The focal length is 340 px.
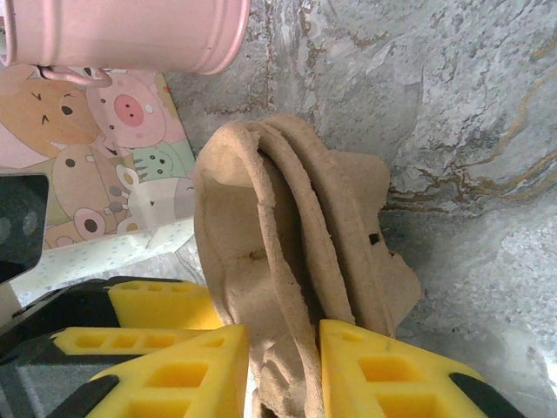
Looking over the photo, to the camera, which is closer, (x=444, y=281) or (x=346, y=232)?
(x=346, y=232)

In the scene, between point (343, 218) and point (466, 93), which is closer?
point (343, 218)

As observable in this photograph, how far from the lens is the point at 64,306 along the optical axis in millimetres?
161

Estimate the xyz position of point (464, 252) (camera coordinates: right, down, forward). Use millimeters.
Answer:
(72, 17, 132)

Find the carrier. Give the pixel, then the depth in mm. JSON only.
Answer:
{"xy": [296, 244], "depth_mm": 94}

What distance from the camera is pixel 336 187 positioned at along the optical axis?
9.0 cm

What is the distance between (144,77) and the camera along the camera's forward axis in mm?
282

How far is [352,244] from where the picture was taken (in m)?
0.090

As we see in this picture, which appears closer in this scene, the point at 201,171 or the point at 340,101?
the point at 201,171

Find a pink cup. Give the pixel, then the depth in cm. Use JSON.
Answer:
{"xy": [122, 35], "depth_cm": 16.8}

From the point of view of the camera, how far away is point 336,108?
163 millimetres

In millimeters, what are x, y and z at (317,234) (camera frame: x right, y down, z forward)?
(10, 7, 89)

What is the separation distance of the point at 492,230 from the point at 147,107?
25.4 cm

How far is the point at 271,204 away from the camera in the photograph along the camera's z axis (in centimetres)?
8.9

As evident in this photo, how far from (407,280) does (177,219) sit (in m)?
0.173

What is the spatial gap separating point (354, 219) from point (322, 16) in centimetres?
11.6

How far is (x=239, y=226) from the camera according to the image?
123mm

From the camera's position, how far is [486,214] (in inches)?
4.84

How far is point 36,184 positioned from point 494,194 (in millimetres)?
183
